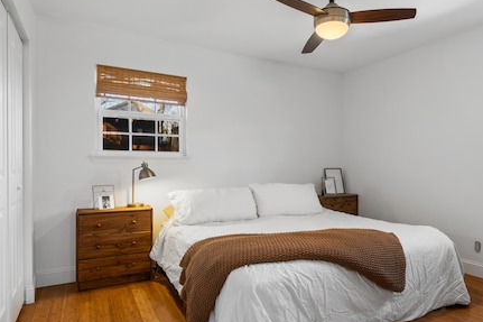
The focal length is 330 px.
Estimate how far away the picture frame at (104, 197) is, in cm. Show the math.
Edges: (103, 184), (103, 209)
Actual size ~ 24.3 cm
Size in the image = 209 - 184 = 25 px
Distance from the camera = focal length * actual size / size in the image = 330 * 24.3 / 25 = 320.8 cm
